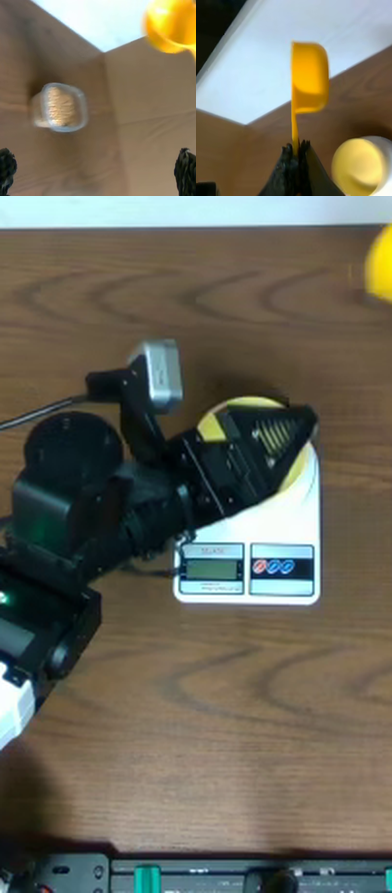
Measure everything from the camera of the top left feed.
The TCP must translate sideways to align with the beans at (58, 106), by 4 inches left.
Counting only the direction the gripper points, the beans at (58, 106) is ahead of the jaw tips by 13 inches.
